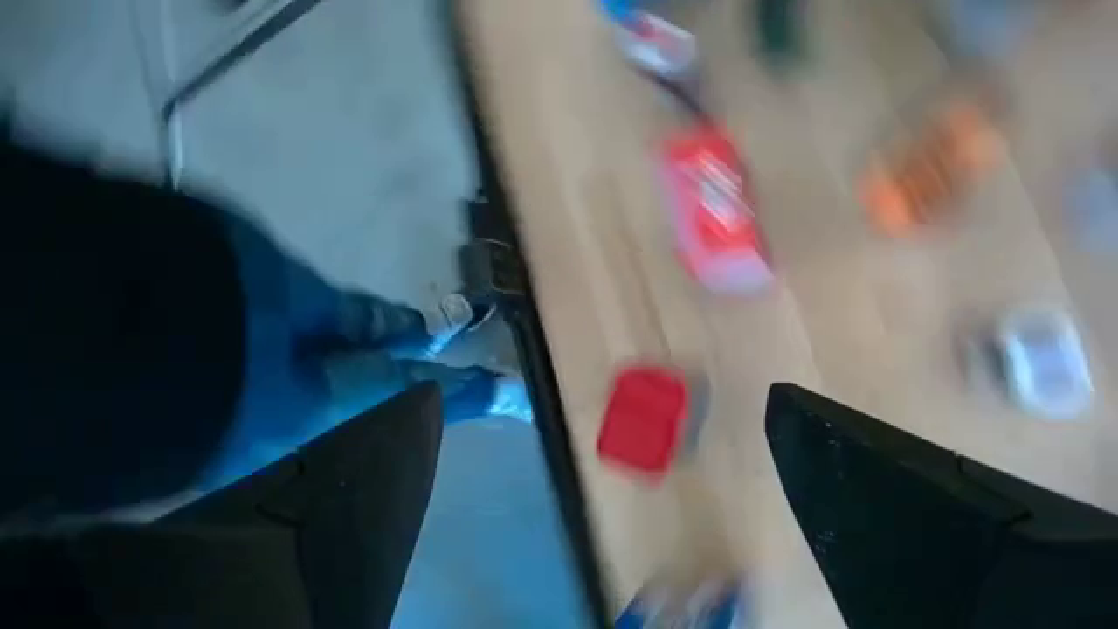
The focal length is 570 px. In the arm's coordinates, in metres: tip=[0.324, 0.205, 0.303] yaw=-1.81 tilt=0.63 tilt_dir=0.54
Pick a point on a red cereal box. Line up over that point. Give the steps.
Red cereal box: pixel (720, 245)
Going straight down, the gripper lands at: (782, 367)
Gap right in the image ≈ -0.016 m
Gap up in the image ≈ 0.064 m
Image right, in the arm's axes = (cos(yaw), sin(yaw)) = (cos(-1.81), sin(-1.81)) = (-0.237, -0.972)
Image up, in the arm's axes = (-sin(yaw), cos(yaw)) = (0.972, -0.237)
Move = gap right * image right + gap up * image up = -0.016 * (-0.237, -0.972) + 0.064 * (0.972, -0.237) = (0.066, 0.000) m
New position = tip + move = (0.324, 0.205) + (0.066, 0.000) = (0.390, 0.205) m
Distance to move = sqrt(0.066^2 + 0.000^2) = 0.066 m
Lined up to begin with (within 0.02 m)? 0.066 >= 0.02, so no
